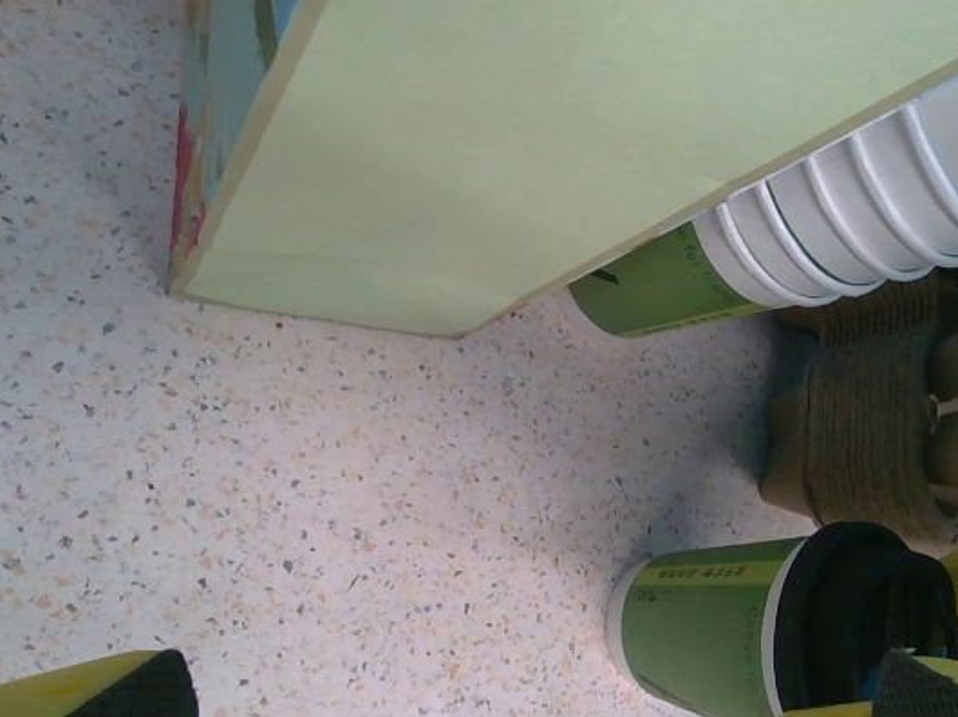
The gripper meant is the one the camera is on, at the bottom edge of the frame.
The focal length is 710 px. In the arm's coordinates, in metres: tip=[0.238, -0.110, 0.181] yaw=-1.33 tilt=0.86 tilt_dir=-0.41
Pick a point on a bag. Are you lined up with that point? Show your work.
Bag: pixel (577, 127)
Spot straight below the gripper: (236, 608)
Offset right in the image ≈ 0.022 m
Offset up in the image ≈ 0.100 m
Image right, in the arm's axes = (cos(yaw), sin(yaw)) = (cos(-1.33), sin(-1.33)) = (0.238, -0.971)
Image up, in the arm's axes = (-sin(yaw), cos(yaw)) = (0.971, 0.238)
Move = offset right × image right + offset up × image up = 0.022 × (0.238, -0.971) + 0.100 × (0.971, 0.238) = (0.102, 0.002) m
New position = tip + move = (0.238, -0.110) + (0.102, 0.002) = (0.340, -0.108) m
Length of the move = √(0.102² + 0.002²) = 0.102 m
Lined up (within 0.02 m)? 0.102 ≥ 0.02, so no
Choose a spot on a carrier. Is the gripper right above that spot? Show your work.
Carrier: pixel (875, 434)
Spot straight below the gripper: (236, 608)
Offset right in the image ≈ 0.245 m
Offset up in the image ≈ 0.072 m
Image right, in the arm's axes = (cos(yaw), sin(yaw)) = (cos(-1.33), sin(-1.33)) = (0.238, -0.971)
Image up, in the arm's axes = (-sin(yaw), cos(yaw)) = (0.971, 0.238)
Move = offset right × image right + offset up × image up = 0.245 × (0.238, -0.971) + 0.072 × (0.971, 0.238) = (0.128, -0.221) m
New position = tip + move = (0.238, -0.110) + (0.128, -0.221) = (0.366, -0.331) m
Length of the move = √(0.128² + (-0.221)²) = 0.255 m
Lined up (within 0.02 m)? 0.255 ≥ 0.02, so no
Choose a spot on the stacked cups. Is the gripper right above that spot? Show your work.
Stacked cups: pixel (902, 181)
Spot straight below the gripper: (236, 608)
Offset right in the image ≈ 0.123 m
Offset up in the image ≈ 0.117 m
Image right, in the arm's axes = (cos(yaw), sin(yaw)) = (cos(-1.33), sin(-1.33)) = (0.238, -0.971)
Image up, in the arm's axes = (-sin(yaw), cos(yaw)) = (0.971, 0.238)
Move = offset right × image right + offset up × image up = 0.123 × (0.238, -0.971) + 0.117 × (0.971, 0.238) = (0.143, -0.092) m
New position = tip + move = (0.238, -0.110) + (0.143, -0.092) = (0.381, -0.202) m
Length of the move = √(0.143² + (-0.092)²) = 0.170 m
Lined up (within 0.02 m)? 0.170 ≥ 0.02, so no
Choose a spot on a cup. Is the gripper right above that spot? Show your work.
Cup: pixel (704, 623)
Spot straight below the gripper: (236, 608)
Offset right in the image ≈ 0.151 m
Offset up in the image ≈ -0.006 m
Image right, in the arm's axes = (cos(yaw), sin(yaw)) = (cos(-1.33), sin(-1.33)) = (0.238, -0.971)
Image up, in the arm's axes = (-sin(yaw), cos(yaw)) = (0.971, 0.238)
Move = offset right × image right + offset up × image up = 0.151 × (0.238, -0.971) + (-0.006) × (0.971, 0.238) = (0.030, -0.148) m
New position = tip + move = (0.238, -0.110) + (0.030, -0.148) = (0.268, -0.258) m
Length of the move = √(0.030² + (-0.148)²) = 0.151 m
Lined up (within 0.02 m)? 0.151 ≥ 0.02, so no
